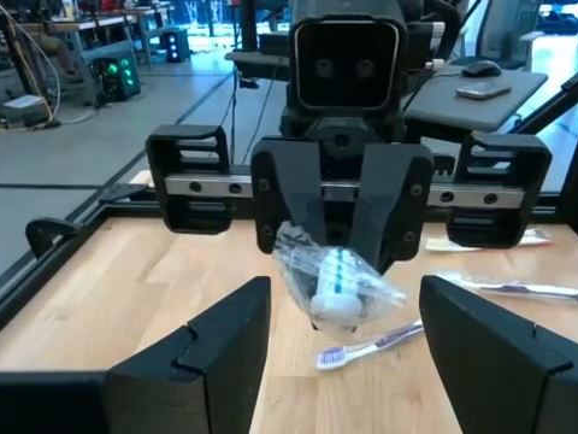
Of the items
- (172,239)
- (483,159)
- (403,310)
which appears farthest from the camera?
(172,239)

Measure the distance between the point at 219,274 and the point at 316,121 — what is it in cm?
35.0

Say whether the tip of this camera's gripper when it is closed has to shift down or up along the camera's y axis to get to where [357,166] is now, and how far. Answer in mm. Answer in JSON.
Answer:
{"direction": "up", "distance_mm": 43}

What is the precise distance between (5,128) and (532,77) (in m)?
4.43

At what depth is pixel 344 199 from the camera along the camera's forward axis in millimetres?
184

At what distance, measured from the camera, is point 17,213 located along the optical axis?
2447 mm

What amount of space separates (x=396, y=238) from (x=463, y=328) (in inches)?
3.78

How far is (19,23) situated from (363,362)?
15.671 ft

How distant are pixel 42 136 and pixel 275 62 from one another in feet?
11.14

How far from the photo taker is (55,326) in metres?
0.43

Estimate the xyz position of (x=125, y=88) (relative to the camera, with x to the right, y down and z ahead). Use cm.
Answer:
(-185.3, -146.0, 452.8)

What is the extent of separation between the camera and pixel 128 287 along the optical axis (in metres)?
0.49

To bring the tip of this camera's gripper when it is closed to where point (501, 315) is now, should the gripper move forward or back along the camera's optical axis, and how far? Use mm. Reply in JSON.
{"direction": "back", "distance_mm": 31}

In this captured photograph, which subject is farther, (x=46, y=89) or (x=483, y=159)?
(x=46, y=89)

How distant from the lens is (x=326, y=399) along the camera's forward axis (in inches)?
13.50

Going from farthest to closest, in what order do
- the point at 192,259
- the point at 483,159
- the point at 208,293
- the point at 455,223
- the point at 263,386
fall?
1. the point at 192,259
2. the point at 208,293
3. the point at 263,386
4. the point at 455,223
5. the point at 483,159

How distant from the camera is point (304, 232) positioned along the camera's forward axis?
0.469 ft

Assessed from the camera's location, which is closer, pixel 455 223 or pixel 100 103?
pixel 455 223

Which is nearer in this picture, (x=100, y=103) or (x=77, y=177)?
(x=77, y=177)

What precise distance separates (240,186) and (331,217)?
48 mm

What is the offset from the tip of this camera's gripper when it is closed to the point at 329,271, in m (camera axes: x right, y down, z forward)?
(-0.005, -0.006, -0.007)

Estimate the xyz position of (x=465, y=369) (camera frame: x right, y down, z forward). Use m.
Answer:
(0.037, 0.032, 0.080)

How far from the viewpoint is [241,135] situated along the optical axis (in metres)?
3.39

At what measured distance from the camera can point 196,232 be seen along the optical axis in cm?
21.0

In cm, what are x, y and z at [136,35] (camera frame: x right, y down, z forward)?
(-202.6, -241.7, 529.5)

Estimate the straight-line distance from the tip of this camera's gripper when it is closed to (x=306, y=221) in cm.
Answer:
4.3

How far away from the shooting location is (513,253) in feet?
1.67
